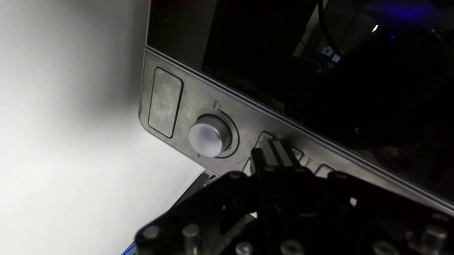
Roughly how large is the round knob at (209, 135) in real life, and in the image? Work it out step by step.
Actual size ≈ 3.1 cm
Endpoints: (195, 150), (224, 121)
Apparent size = √((224 − 195)² + (150 − 121)²) = 41 px
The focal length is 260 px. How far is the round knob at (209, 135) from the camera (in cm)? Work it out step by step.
Depth = focal length × actual size / apparent size = 260 × 3.1 / 41 = 19.7 cm
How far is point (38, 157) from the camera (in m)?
0.168
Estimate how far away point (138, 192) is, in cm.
33.6
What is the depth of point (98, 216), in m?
0.275
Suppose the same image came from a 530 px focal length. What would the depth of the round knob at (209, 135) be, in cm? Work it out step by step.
Depth = focal length × actual size / apparent size = 530 × 3.1 / 41 = 40.1 cm
